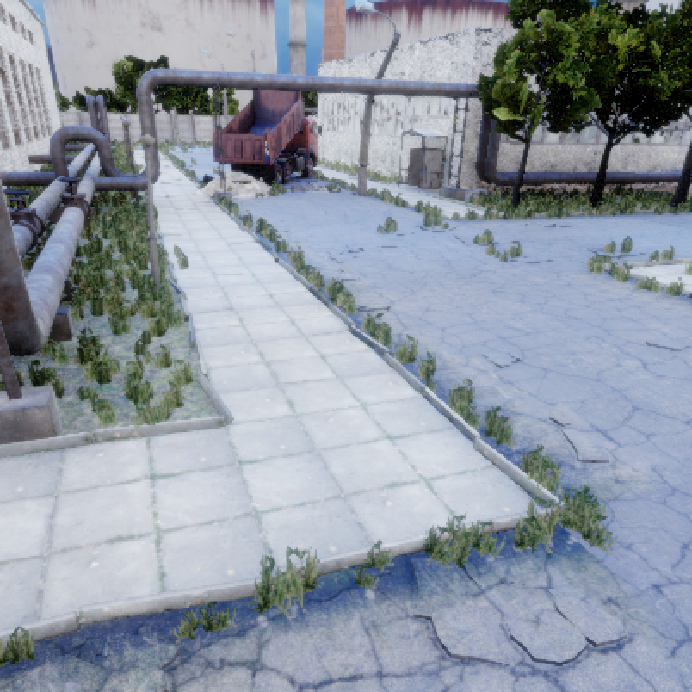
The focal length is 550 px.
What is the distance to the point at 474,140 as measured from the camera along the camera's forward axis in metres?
32.1

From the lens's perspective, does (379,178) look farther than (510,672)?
Yes

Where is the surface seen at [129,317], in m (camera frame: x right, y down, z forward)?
(-4.48, -0.52, 11.51)

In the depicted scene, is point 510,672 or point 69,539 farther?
point 69,539

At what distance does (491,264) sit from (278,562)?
44.7 ft

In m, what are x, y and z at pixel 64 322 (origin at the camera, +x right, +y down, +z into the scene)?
(-5.11, -0.37, 10.07)

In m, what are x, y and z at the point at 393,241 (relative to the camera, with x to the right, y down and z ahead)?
(1.62, -3.48, 19.74)

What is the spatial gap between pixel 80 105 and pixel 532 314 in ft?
270

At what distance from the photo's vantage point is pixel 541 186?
114ft

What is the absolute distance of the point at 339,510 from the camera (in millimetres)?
5757

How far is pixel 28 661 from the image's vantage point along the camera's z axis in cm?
392

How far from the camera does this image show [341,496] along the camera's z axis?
5.99 meters

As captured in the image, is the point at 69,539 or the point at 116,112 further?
the point at 116,112

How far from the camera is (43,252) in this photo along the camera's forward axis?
11.1 meters

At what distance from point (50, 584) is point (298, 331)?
22.9ft

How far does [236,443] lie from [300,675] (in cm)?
351

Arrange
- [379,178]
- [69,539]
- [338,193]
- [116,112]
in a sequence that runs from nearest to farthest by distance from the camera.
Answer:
[69,539]
[338,193]
[379,178]
[116,112]

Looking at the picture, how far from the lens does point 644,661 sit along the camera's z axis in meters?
4.08

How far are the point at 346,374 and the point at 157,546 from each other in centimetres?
460

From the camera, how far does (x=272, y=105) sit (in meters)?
36.6

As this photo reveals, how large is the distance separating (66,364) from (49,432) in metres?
2.80

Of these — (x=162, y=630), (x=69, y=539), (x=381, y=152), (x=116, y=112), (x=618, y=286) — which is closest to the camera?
(x=162, y=630)

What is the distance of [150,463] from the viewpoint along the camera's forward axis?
21.3ft
